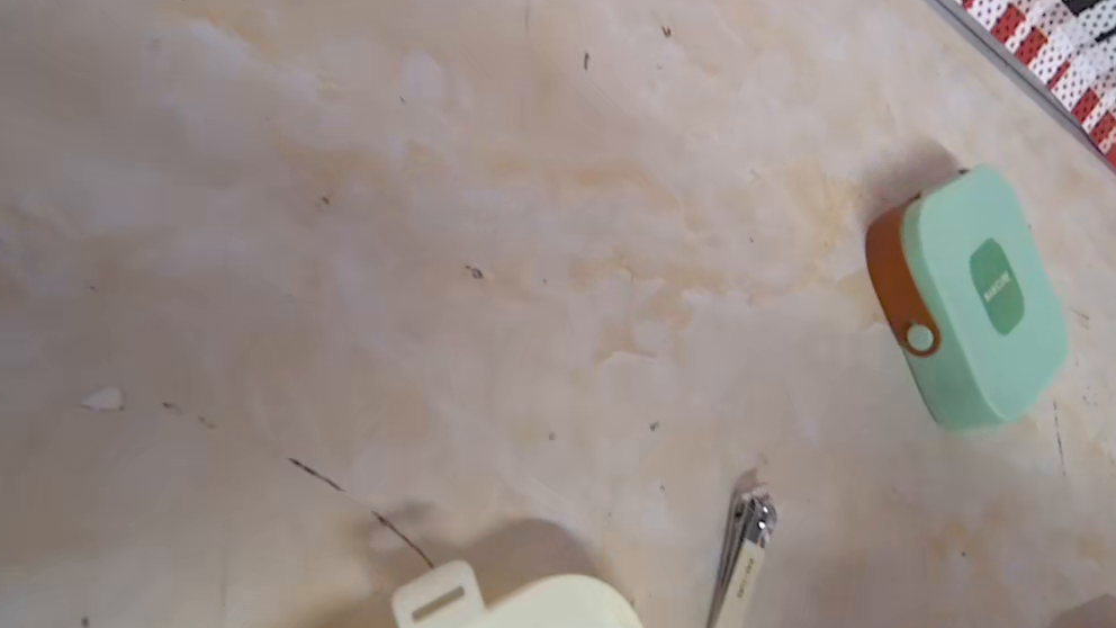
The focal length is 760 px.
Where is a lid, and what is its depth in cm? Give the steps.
Position in the image: (966, 233)
Opposite edges: (941, 185), (1039, 393)
Apparent size = √((1039 − 941)² + (393 − 185)²) = 230 px
Actual size ≈ 10.3 cm
Distance = focal length × actual size ÷ apparent size = 760 × 10.3 ÷ 230 = 34.0 cm
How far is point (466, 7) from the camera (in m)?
0.245
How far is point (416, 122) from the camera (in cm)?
22.5
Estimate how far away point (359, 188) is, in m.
0.210
